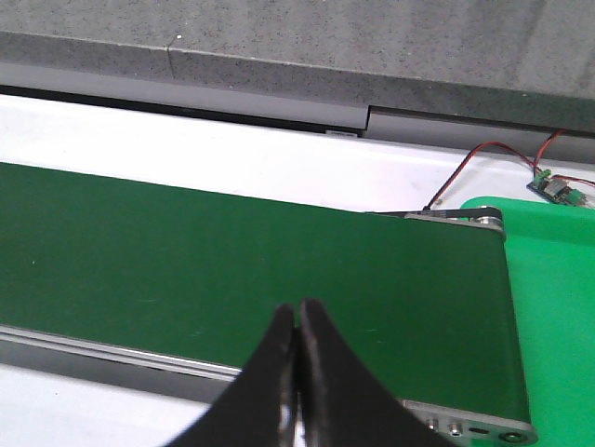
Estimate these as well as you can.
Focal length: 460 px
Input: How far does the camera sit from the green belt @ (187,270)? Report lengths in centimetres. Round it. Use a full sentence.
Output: Relative to the camera, the green belt @ (187,270) sits at a depth of 34 cm.
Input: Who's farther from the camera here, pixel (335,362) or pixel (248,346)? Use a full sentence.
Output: Looking at pixel (335,362) and pixel (248,346), the one further back is pixel (248,346).
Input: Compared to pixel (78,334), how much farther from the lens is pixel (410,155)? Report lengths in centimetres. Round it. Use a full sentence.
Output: How much farther pixel (410,155) is than pixel (78,334) from the camera: 23 cm.
